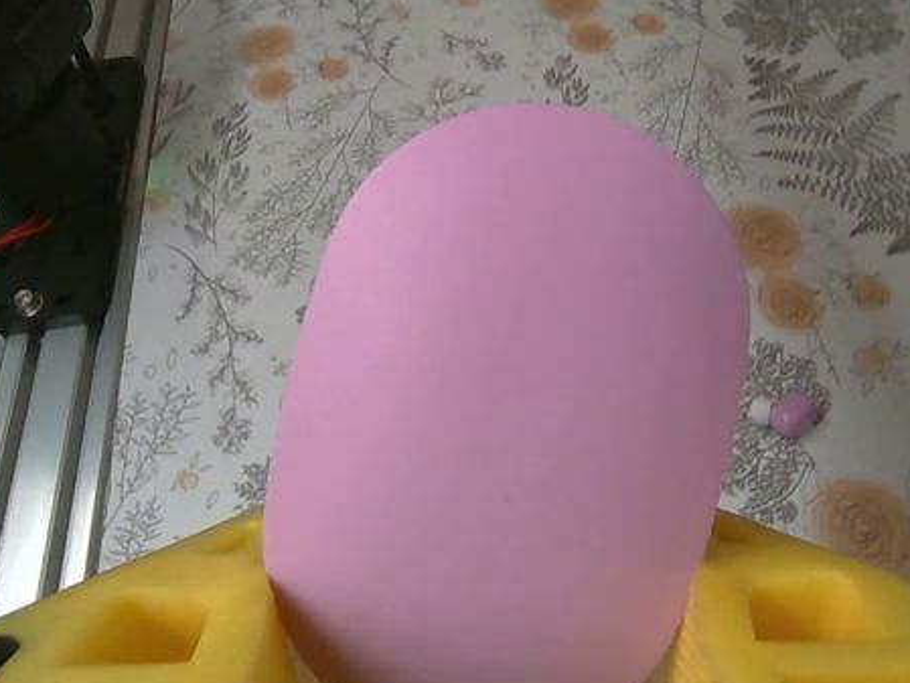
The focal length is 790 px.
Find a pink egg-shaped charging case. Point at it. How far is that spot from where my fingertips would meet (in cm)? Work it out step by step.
Where the fingertips would meet: pixel (476, 544), depth ~ 9.3 cm
Pink egg-shaped charging case: pixel (503, 454), depth ~ 6.6 cm
Ahead = object depth - fingertip depth = 6.6 - 9.3 = -2.7 cm
Right of the fingertips ~ 0.2 cm
Down from the fingertips ~ -1.8 cm
Straight-line distance = sqrt(ahead**2 + right**2 + down**2) = sqrt((-2.7)**2 + 0.2**2 + (-1.8)**2) = 3.3 cm
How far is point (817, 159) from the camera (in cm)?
42.8
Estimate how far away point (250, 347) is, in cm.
38.1
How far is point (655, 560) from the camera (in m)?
0.068
